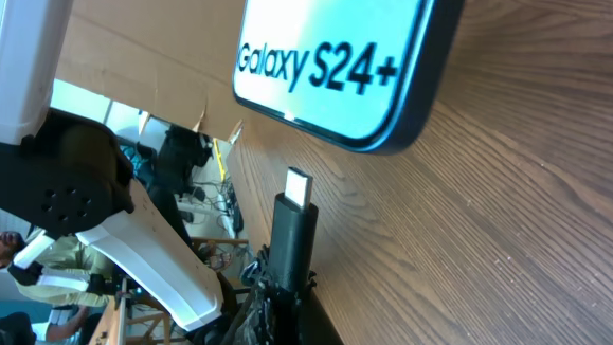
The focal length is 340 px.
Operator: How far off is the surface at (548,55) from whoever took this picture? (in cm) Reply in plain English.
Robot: 33.6 cm, roughly.
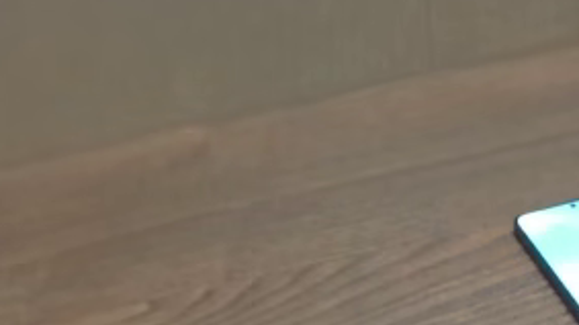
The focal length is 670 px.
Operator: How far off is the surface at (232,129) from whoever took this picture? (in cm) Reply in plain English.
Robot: 60.4 cm, roughly.
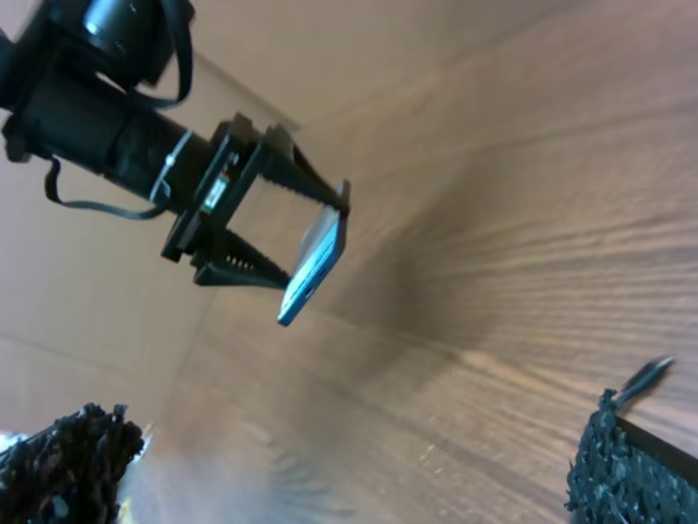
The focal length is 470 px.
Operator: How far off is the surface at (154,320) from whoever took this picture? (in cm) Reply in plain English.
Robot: 91.3 cm, roughly.
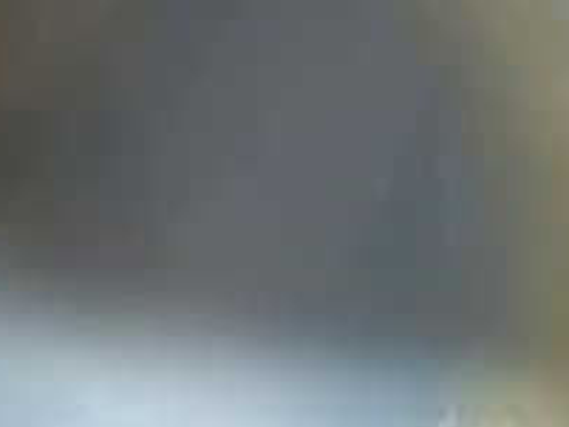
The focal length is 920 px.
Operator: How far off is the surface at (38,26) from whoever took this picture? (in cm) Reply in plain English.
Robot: 7.5 cm, roughly.
